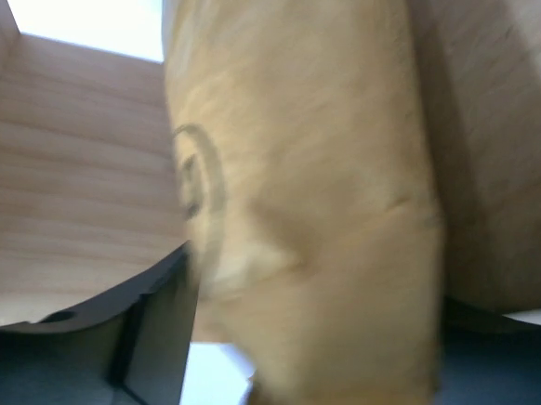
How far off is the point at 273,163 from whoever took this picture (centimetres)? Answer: 9.4 cm
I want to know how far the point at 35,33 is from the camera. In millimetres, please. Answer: 258 mm
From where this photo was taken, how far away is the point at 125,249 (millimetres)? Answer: 213 mm
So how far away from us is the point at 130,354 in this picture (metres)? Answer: 0.077 m
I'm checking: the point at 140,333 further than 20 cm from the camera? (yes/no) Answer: no
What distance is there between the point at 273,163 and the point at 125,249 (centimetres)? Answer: 15.1 cm
